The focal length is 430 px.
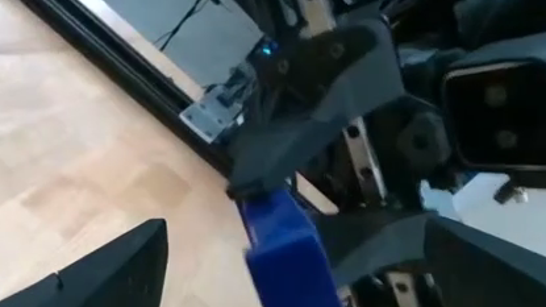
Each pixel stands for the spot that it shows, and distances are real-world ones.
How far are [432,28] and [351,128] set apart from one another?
0.109 metres

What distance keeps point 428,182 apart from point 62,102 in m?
0.342

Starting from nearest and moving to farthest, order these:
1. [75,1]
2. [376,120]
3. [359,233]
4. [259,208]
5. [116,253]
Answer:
[116,253] < [259,208] < [359,233] < [376,120] < [75,1]

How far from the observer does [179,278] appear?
33.8 centimetres

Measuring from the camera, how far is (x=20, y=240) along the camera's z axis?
0.868 ft

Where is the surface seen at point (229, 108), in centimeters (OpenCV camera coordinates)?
(-6.2, -6.3, 60.2)

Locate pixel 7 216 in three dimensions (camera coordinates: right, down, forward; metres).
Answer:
(-0.175, 0.041, 0.271)

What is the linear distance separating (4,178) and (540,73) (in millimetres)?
318

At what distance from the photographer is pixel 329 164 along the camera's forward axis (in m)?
0.212

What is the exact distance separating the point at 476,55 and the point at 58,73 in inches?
15.51

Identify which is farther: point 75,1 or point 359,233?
point 75,1

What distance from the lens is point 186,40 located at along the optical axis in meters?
3.390

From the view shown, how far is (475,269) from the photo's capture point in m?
0.087

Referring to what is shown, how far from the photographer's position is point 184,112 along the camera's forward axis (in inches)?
20.20

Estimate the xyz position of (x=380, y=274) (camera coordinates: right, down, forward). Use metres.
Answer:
(0.055, 0.062, 0.220)

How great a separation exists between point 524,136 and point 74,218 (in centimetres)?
28.7

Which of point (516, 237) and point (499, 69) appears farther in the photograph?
point (516, 237)

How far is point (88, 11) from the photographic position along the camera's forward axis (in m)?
0.535

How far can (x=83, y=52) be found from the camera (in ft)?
1.589

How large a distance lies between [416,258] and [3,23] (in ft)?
1.472

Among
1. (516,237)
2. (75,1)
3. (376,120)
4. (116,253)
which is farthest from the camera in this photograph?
(75,1)

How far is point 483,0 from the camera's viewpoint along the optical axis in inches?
8.47

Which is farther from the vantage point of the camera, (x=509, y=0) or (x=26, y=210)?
(x=26, y=210)
